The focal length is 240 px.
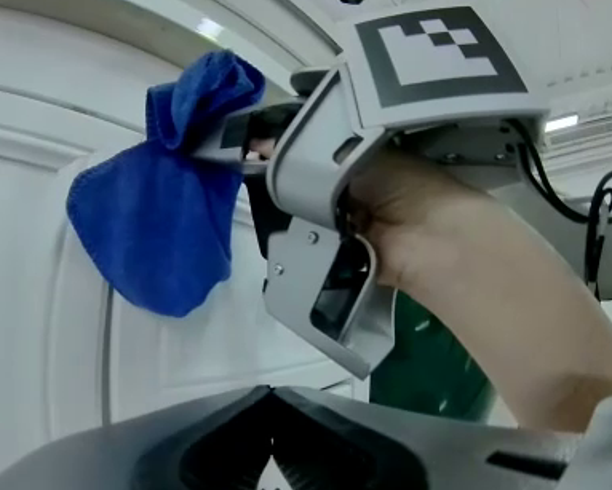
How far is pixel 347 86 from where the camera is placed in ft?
0.320

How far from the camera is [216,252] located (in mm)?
150

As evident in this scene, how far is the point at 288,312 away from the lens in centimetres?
11.5

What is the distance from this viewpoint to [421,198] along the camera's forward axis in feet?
0.372

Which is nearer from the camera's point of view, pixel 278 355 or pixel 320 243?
pixel 320 243

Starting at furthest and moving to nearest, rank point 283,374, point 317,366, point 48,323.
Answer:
point 317,366 > point 283,374 > point 48,323

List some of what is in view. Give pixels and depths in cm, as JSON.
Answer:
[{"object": "cloth", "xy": [160, 211], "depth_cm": 12.9}]

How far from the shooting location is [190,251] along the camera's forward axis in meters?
0.140

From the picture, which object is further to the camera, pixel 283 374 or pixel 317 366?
pixel 317 366

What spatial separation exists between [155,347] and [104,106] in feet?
0.622

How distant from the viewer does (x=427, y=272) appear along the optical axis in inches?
4.42

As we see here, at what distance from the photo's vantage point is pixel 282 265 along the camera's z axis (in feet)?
0.390

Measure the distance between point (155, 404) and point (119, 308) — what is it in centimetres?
7.1

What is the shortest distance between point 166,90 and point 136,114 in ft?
0.204

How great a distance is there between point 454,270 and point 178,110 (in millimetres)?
173

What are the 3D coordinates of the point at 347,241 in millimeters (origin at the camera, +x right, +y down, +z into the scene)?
(20, -2, 114)

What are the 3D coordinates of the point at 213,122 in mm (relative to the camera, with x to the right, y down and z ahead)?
(-54, -76, 134)

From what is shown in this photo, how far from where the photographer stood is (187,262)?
13.9 cm
